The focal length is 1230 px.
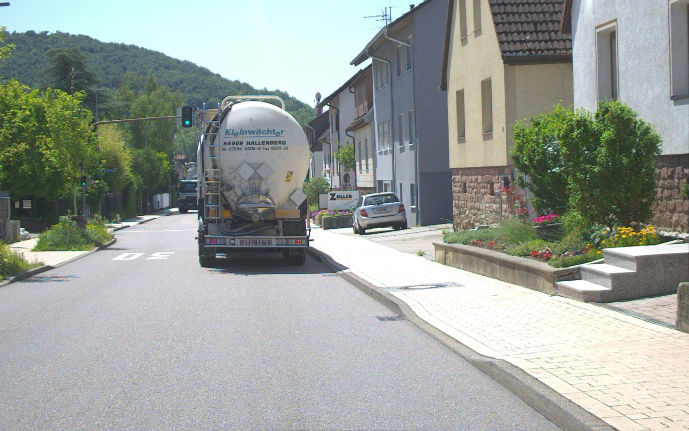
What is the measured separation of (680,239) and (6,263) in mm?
13986

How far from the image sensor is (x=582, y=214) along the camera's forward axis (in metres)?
19.2

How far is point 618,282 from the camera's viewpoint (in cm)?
1447

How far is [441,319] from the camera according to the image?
14.8m

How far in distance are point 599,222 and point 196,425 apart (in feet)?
37.4

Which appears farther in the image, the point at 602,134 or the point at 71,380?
the point at 602,134

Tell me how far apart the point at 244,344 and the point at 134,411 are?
4.09 meters

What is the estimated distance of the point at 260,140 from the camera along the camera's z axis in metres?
26.6

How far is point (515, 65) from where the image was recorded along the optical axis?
29442 mm

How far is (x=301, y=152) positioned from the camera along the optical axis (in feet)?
87.9

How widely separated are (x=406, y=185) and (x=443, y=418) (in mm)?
42918

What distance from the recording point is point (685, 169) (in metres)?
18.3

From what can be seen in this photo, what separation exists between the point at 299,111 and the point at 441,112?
58.3ft

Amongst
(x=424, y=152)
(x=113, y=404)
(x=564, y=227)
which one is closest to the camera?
(x=113, y=404)

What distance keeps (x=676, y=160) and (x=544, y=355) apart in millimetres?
8664

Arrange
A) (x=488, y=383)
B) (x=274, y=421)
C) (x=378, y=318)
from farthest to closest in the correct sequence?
(x=378, y=318), (x=488, y=383), (x=274, y=421)

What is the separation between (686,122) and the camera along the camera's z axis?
59.5ft

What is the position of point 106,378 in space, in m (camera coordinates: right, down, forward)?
(-1.99, 1.39, 10.35)

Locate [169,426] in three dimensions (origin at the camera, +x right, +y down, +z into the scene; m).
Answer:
(-1.14, 1.41, 8.10)

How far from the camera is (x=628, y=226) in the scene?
17.4m

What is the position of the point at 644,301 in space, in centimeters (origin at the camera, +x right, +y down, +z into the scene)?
(351, 104, 1430)

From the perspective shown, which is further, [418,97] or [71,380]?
[418,97]

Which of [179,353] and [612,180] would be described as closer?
[179,353]
